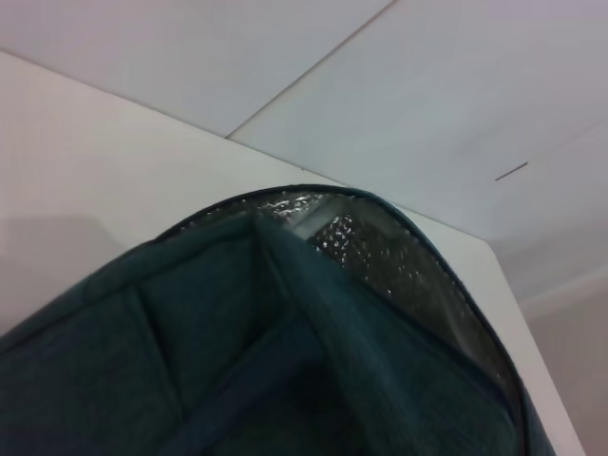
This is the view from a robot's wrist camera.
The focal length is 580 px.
**Depth of the spot at (x=584, y=256) from the viewer? Report lengths in m.**
Looking through the camera, the spot at (x=584, y=256) is about 1.154 m away.

**Tell which is farther away: the spot at (x=504, y=223) or the spot at (x=452, y=78).**
Ranking the spot at (x=504, y=223) and the spot at (x=452, y=78) by depth, the farther comes out as the spot at (x=504, y=223).

**I'd like the distance from the camera to the spot at (x=494, y=31). Report lengths in m.**
By my estimate, the spot at (x=494, y=31) is 0.458 m from the camera.

**Determine whether the spot at (x=198, y=104) is positioned farther from the camera than the spot at (x=114, y=51). True or false?**
True

**Distance between the spot at (x=494, y=31) and the spot at (x=584, y=256) please
Report lengths in m.**
The real-world distance between the spot at (x=494, y=31) and the spot at (x=584, y=256) is approximately 0.835 m.

**If I drew a straight line from the spot at (x=332, y=62) to the spot at (x=504, y=223), how long would it be? Report lengths in m.**
The spot at (x=504, y=223) lies at a distance from the spot at (x=332, y=62) of about 0.541 m.

**Distance of the spot at (x=332, y=62) from the lens? Report lengths in m.**
The distance between the lens and the spot at (x=332, y=62) is 0.440 m.

**distance the spot at (x=198, y=104) and the spot at (x=114, y=51)
Report lengths in m.**
The distance from the spot at (x=198, y=104) to the spot at (x=114, y=51) is 0.081 m.

